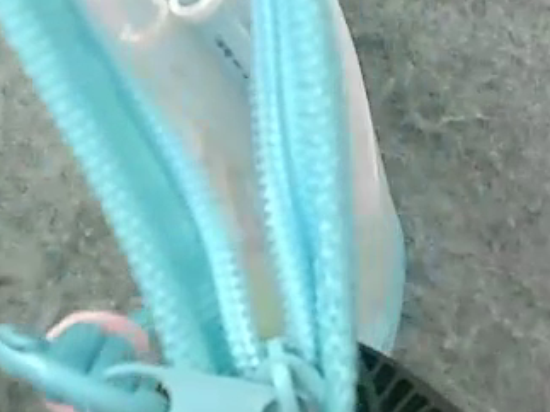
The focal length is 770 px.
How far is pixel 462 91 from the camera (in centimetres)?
30.6

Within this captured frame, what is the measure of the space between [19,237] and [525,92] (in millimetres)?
201

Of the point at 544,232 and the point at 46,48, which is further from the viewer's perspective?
the point at 544,232

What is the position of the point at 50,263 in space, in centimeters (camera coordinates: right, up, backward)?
(-7.8, -2.0, -27.9)

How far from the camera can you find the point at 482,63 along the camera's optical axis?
31.0 cm

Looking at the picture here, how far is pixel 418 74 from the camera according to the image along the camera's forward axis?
307 mm

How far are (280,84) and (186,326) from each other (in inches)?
1.40

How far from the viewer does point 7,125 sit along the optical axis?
29.0 cm

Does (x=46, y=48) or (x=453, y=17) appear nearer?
(x=46, y=48)

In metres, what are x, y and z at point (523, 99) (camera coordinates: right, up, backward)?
(0.101, 0.044, -0.308)

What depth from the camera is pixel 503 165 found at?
0.984ft

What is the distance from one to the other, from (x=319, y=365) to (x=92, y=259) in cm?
18.1

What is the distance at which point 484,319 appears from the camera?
284 millimetres

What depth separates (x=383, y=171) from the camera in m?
0.293

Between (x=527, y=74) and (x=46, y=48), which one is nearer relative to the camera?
(x=46, y=48)

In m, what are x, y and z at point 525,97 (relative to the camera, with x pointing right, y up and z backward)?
(0.102, 0.045, -0.308)

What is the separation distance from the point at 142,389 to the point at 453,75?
24.2 centimetres

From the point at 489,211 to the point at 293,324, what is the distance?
0.663 ft

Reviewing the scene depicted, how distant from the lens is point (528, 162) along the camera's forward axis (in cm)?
30.1

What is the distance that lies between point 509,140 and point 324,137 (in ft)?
0.701

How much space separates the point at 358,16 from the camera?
1.020ft
